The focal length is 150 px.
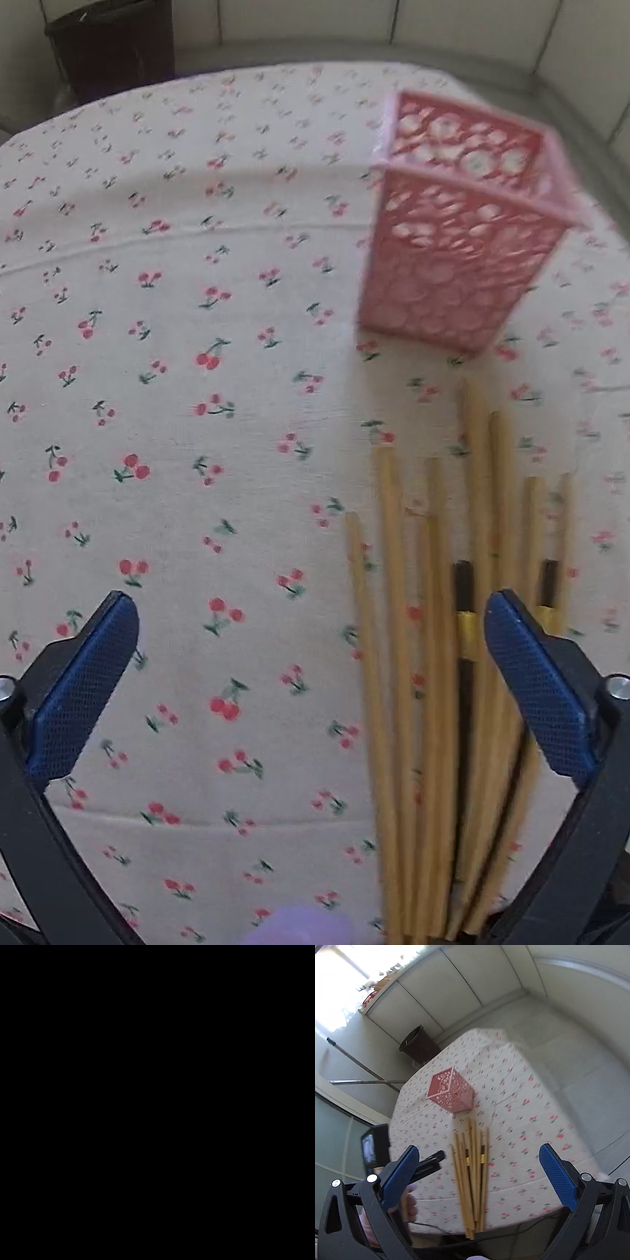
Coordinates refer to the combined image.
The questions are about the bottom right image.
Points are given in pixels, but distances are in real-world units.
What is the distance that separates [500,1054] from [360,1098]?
74.5 cm

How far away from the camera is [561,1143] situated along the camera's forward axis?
23.5cm

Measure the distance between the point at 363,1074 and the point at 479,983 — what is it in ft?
3.503

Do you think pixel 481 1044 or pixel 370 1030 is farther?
pixel 370 1030

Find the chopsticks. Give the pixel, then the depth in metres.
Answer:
(472,1170), 0.307 metres

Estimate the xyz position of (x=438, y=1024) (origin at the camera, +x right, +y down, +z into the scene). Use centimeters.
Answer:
(-30.6, -67.6, 115.1)

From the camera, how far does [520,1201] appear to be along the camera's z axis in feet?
0.737

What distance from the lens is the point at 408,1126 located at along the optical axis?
1.715ft

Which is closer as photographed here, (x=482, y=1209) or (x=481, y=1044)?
(x=482, y=1209)

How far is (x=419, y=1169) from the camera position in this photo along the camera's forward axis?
0.201 metres

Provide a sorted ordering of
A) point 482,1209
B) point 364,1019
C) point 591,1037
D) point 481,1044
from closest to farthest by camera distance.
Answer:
1. point 482,1209
2. point 481,1044
3. point 591,1037
4. point 364,1019

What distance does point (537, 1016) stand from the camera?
823mm

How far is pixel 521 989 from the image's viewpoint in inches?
38.29

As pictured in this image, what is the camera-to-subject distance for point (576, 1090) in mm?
495

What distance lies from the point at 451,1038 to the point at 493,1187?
1244 millimetres

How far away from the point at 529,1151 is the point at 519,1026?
86.4cm

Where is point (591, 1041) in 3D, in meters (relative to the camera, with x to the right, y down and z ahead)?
(0.597, -0.320, 0.535)

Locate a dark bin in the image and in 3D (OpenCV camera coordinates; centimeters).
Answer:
(420, 1044), at (-38.7, -42.6, 99.5)

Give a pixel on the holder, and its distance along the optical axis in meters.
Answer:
(450, 1093), 0.326 meters

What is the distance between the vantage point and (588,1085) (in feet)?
1.544
